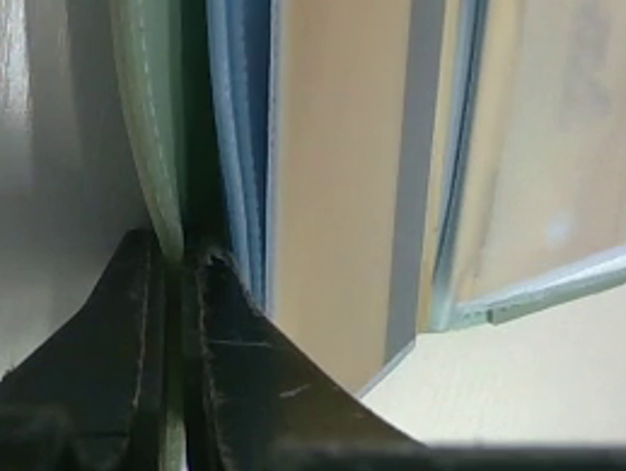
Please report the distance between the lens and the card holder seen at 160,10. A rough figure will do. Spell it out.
One hundred twenty-two millimetres
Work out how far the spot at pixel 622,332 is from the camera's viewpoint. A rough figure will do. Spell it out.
Two hundred eighty-one millimetres
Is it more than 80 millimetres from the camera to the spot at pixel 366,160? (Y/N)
Y
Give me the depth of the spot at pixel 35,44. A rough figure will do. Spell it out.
One hundred twenty-one millimetres
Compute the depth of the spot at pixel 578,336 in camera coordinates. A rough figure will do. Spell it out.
Two hundred sixty-five millimetres
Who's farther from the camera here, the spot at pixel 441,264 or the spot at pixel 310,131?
The spot at pixel 441,264
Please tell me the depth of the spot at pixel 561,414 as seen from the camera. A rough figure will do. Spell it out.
Two hundred seventy-eight millimetres
